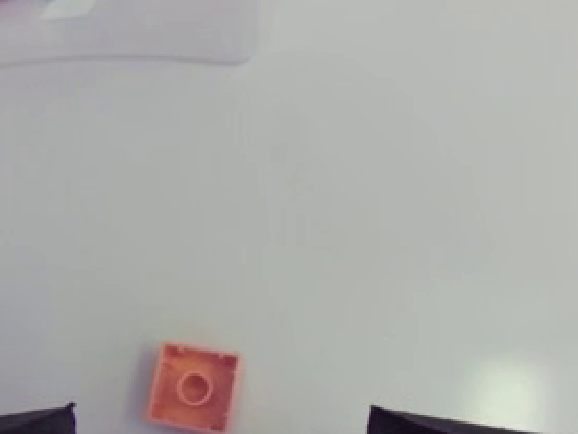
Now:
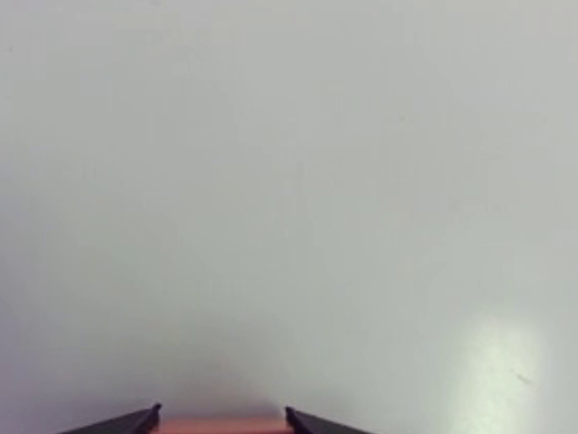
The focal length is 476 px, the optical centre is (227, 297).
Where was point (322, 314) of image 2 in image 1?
[252, 298]
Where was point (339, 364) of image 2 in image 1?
[264, 326]
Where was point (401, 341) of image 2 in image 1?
[303, 311]
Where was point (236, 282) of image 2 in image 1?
[201, 283]
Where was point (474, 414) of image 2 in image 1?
[359, 355]
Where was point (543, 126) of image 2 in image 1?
[407, 168]
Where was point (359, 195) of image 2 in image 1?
[274, 228]
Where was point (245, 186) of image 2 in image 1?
[205, 229]
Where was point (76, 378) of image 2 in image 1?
[108, 345]
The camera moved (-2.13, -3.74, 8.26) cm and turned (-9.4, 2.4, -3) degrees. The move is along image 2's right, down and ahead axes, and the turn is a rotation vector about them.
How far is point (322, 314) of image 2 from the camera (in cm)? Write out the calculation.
Match in image 1: (252, 298)
Lens distortion: small
With the camera's turn undone = (252, 298) rotated by (9.4, -2.4, 3) degrees = (234, 220)
Disparity in y = 220 - 314 = -94 px
Pixels from centre = 220 - 297 = -77 px
Depth = (focal length * move down - pixels from centre * move ahead) / disparity = (476 * (-3.74) - (-77) * 8.26) / (-94) = (-1780.24 - (-636.02)) / (-94) = -1144.22 / (-94) = 12.2 cm
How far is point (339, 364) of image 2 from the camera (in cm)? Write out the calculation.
Match in image 1: (264, 326)
Lens distortion: small
With the camera's turn undone = (264, 326) rotated by (9.4, -2.4, 3) degrees = (245, 249)
Disparity in y = 249 - 364 = -115 px
Pixels from centre = 249 - 297 = -48 px
Depth = (focal length * move down - pixels from centre * move ahead) / disparity = (476 * (-3.74) - (-48) * 8.26) / (-115) = (-1780.24 - (-396.48)) / (-115) = -1383.76 / (-115) = 12.0 cm
